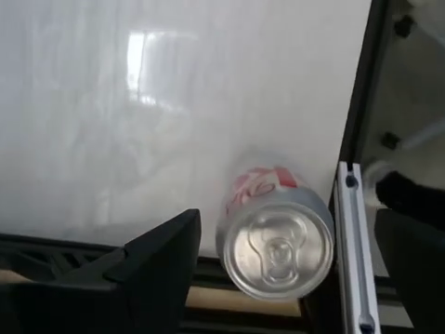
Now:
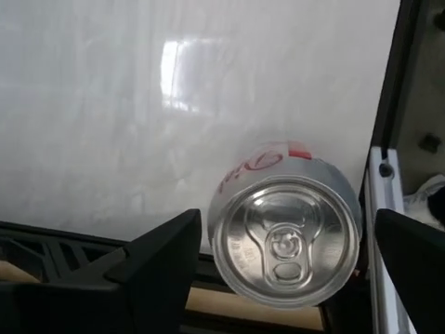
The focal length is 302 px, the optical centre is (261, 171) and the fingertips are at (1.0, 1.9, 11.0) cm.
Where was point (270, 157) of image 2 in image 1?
[266, 186]
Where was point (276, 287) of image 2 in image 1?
[270, 284]
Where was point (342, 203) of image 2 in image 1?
[320, 221]
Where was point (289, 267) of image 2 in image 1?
[281, 269]
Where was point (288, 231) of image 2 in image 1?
[281, 243]
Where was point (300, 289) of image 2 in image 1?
[288, 286]
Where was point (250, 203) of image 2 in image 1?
[252, 222]
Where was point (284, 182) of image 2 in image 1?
[277, 206]
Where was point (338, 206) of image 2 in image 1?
[317, 223]
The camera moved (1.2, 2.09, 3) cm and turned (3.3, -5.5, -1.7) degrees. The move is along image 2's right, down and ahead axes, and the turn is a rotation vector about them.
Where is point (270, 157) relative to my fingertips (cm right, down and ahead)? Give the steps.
Same point in image 1: (266, 186)
Lens distortion: small
With the camera's turn undone = (266, 186) rotated by (-3.3, 5.5, 1.7) degrees = (295, 204)
Parallax in y = 204 − 157 = 47 px
Pixels from centre = 204 − 171 = 33 px
Depth = (focal length × move down − pixels from centre × move ahead) ÷ parallax = (302 × 2.09 − 33 × 3) ÷ 47 = (631.18 − 99) ÷ 47 = 532.18 ÷ 47 = 11.3 cm
Right of the camera = (x − centre x) × depth ÷ focal length = (270 − 261) × 11.3 ÷ 302 = 0.3 cm
Down from the camera = (y − centre y) × depth ÷ focal length = (157 − 171) × 11.3 ÷ 302 = -0.5 cm
Offset = (right, down, depth) − fingertips = (0.3, -0.5, 11.3) − (1.0, 1.9, 11.0) = (-0.7, -2.4, 0.3) cm
Between the fingers? no
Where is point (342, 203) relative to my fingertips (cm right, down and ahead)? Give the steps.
Same point in image 1: (320, 221)
Lens distortion: small
With the camera's turn undone = (320, 221) rotated by (-3.3, 5.5, 1.7) degrees = (350, 243)
Parallax in y = 243 − 203 = 40 px
Pixels from centre = 243 − 171 = 72 px
Depth = (focal length × move down − pixels from centre × move ahead) ÷ parallax = (302 × 2.09 − 72 × 3) ÷ 40 = (631.18 − 216) ÷ 40 = 415.18 ÷ 40 = 10.4 cm
Right of the camera = (x − centre x) × depth ÷ focal length = (342 − 261) × 10.4 ÷ 302 = 2.8 cm
Down from the camera = (y − centre y) × depth ÷ focal length = (203 − 171) × 10.4 ÷ 302 = 1.1 cm
Offset = (right, down, depth) − fingertips = (2.8, 1.1, 10.4) − (1.0, 1.9, 11.0) = (1.8, -0.8, -0.6) cm
Between the fingers? yes
